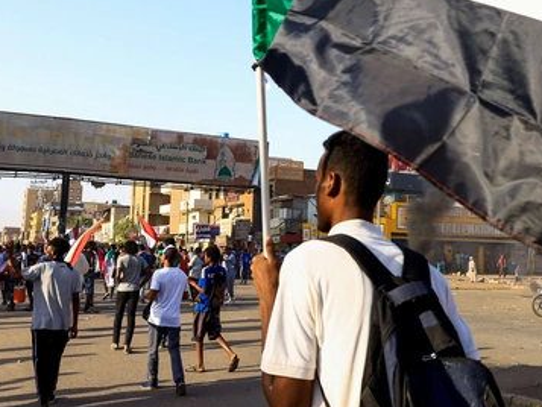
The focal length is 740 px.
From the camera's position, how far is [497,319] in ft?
66.1

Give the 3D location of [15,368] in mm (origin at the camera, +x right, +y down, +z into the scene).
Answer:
(-3684, 2366, 11224)

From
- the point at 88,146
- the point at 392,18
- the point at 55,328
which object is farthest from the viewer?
the point at 88,146

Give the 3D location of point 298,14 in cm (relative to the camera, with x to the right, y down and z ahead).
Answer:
(9, -63, 245)

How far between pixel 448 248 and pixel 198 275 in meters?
33.5

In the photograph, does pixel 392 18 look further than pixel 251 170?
No

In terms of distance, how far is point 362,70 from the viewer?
6.93ft

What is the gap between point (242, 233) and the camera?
62.0 meters

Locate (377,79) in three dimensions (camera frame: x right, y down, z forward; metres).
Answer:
(0.30, -0.35, 2.06)

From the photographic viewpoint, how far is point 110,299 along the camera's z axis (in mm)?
24804

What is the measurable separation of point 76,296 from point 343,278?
7943mm

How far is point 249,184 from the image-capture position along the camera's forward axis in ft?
148

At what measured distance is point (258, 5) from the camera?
8.64 ft

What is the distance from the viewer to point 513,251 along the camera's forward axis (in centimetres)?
4696

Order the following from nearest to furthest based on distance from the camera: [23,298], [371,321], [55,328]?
[371,321], [55,328], [23,298]

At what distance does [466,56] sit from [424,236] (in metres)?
33.6

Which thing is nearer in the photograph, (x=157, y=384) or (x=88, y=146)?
(x=157, y=384)

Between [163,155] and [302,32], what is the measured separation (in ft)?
136

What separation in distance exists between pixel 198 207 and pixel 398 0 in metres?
77.7

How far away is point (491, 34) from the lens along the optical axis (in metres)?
1.94

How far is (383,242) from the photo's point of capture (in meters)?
2.02

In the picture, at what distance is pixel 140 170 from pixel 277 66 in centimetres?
4090

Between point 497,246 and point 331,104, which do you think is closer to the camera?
point 331,104
